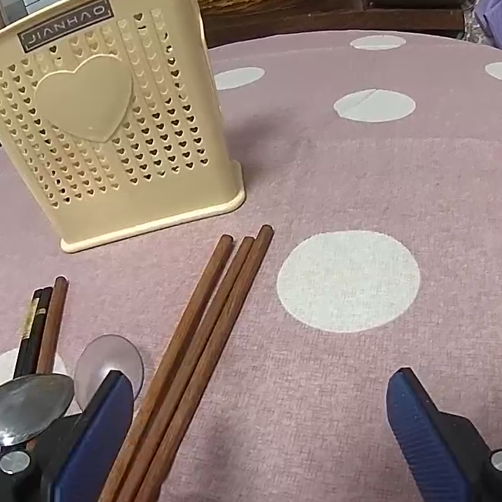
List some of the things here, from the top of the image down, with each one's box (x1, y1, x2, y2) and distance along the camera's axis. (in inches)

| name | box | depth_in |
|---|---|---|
| brown wooden chopstick | [36, 276, 69, 374] | 8.8 |
| black chopstick | [14, 286, 53, 378] | 8.3 |
| metal spoon | [74, 334, 144, 409] | 7.2 |

